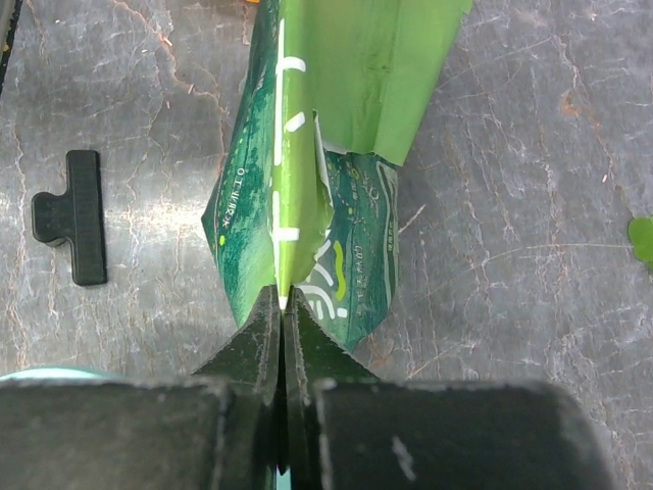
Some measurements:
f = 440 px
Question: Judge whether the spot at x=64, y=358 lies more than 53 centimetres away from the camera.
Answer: nope

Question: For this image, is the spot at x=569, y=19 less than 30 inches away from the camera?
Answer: yep

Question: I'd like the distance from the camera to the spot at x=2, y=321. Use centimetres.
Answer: 29.4 centimetres.

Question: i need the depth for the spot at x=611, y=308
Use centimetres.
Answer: That's 32.0 centimetres.

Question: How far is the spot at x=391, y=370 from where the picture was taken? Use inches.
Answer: It's about 12.0 inches away.

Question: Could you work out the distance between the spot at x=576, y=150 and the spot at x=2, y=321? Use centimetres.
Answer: Estimated: 43.6 centimetres.

